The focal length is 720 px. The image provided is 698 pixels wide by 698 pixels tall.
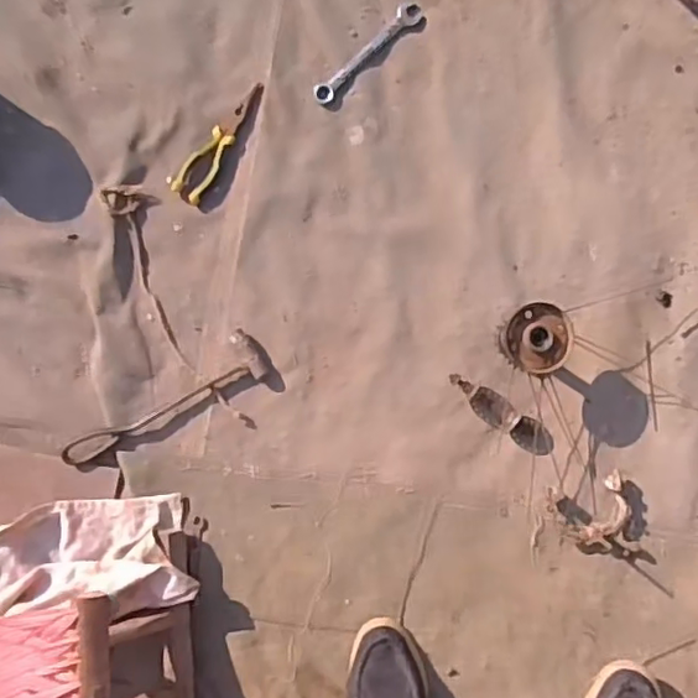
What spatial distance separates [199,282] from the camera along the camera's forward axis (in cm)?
99.1

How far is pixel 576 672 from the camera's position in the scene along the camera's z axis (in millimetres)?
953

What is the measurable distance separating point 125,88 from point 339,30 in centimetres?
30.8

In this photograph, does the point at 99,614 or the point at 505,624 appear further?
the point at 505,624

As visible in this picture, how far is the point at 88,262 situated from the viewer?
992mm

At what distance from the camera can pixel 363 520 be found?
3.187 feet

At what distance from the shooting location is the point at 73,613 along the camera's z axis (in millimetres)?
691

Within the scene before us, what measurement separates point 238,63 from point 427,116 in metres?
0.271

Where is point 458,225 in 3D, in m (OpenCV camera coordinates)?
(0.148, -0.167, 0.977)

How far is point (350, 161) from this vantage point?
991 mm

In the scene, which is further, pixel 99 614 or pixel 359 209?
pixel 359 209

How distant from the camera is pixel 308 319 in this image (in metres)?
0.987

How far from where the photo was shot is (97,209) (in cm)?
99.5

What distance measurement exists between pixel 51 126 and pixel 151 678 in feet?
2.567

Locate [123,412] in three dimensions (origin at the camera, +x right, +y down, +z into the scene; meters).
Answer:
(-0.307, 0.087, 0.982)

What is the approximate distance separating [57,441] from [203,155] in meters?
0.438

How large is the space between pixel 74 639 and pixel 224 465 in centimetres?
32.9

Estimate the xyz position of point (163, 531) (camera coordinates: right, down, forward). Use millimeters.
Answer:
(-245, 242, 955)

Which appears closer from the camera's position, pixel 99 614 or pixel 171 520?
pixel 99 614

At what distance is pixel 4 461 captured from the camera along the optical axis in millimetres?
980

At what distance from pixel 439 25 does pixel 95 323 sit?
2.065ft
